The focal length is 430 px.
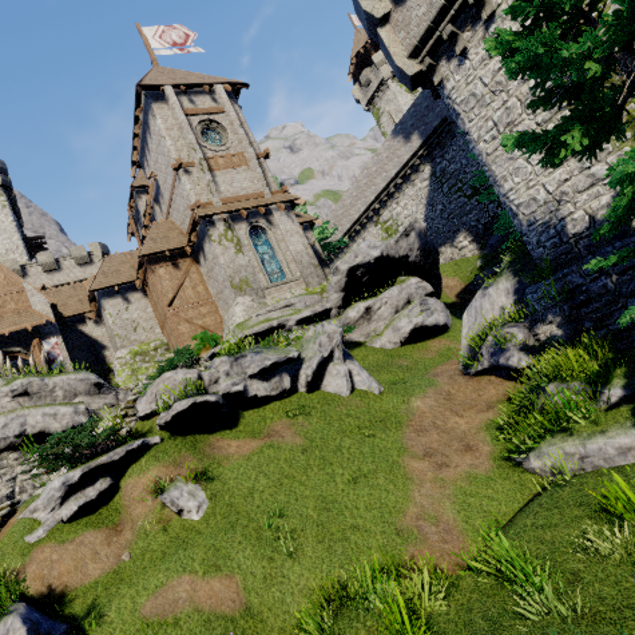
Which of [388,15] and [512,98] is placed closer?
[512,98]

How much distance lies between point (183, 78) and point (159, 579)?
2976cm

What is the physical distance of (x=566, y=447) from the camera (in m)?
9.15

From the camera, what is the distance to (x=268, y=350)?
1442 centimetres

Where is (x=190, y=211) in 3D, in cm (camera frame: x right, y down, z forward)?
(-770, -619, 2569)

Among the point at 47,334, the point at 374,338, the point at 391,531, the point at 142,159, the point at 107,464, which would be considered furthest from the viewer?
the point at 142,159

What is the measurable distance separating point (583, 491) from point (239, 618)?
6.68 metres

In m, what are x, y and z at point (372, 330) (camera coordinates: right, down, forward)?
(2.49, 0.74, 20.67)

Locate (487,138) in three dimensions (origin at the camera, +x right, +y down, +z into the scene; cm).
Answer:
(489, -517, 1378)

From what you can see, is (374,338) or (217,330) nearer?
(374,338)

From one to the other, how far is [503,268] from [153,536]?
43.8 ft

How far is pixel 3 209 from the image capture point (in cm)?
4483

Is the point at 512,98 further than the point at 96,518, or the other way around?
the point at 512,98

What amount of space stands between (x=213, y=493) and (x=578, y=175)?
12.3 metres

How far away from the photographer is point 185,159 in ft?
84.7

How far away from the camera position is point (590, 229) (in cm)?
1215

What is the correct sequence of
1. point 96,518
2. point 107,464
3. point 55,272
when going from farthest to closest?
1. point 55,272
2. point 107,464
3. point 96,518

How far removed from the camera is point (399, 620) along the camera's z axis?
6.33 m

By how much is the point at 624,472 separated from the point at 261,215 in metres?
22.4

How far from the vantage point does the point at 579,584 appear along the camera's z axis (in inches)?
233

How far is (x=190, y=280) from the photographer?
2599cm

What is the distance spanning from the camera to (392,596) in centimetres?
687

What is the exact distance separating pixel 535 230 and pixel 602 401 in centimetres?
567
